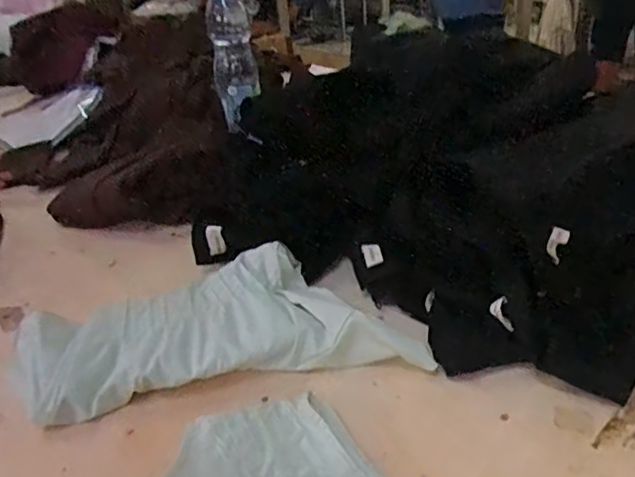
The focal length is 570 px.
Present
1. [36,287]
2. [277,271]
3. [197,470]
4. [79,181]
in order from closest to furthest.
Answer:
[197,470]
[277,271]
[36,287]
[79,181]

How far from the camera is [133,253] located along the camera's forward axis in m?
0.854

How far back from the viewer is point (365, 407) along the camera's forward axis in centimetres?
55.4

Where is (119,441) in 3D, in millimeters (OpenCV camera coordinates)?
(-186, 192, 552)

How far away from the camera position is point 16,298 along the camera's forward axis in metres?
0.755

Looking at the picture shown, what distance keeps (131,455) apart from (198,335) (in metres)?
0.130

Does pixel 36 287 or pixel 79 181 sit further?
pixel 79 181

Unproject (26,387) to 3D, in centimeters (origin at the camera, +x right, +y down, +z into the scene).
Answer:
(-29.8, 15.2, 60.1)

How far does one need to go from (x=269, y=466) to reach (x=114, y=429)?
0.172 m

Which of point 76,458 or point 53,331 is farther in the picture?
point 53,331

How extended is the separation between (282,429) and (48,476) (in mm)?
215

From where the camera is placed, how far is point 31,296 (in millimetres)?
750

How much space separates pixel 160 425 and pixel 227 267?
19.0 cm

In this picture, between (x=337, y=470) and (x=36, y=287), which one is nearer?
(x=337, y=470)

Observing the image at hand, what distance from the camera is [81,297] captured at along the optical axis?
2.634 ft

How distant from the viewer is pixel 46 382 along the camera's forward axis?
1.924 feet

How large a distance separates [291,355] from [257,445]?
0.356 feet

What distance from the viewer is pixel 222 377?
0.582 meters

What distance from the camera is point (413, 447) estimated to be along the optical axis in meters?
0.506

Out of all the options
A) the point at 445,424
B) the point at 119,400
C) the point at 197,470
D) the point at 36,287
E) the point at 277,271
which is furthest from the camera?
the point at 36,287

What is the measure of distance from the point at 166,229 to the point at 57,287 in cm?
18.6

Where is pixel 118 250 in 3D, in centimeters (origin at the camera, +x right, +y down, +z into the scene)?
(-29.1, 1.8, 84.8)

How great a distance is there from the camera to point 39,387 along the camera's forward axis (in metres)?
0.588
